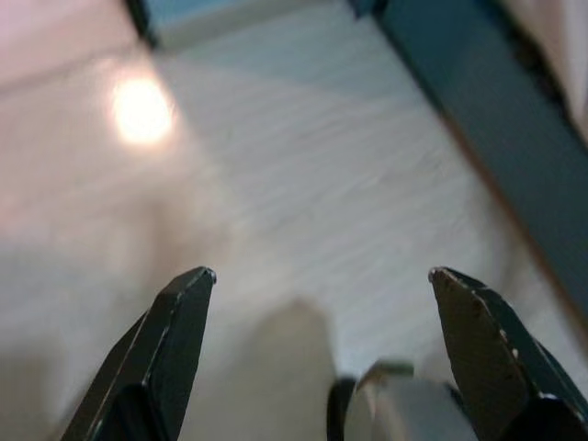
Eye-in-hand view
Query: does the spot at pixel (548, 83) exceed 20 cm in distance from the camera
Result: Yep
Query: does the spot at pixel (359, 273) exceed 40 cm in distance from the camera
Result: Yep
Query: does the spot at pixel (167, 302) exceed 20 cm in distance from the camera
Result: Nope
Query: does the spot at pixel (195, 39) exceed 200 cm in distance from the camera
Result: Nope
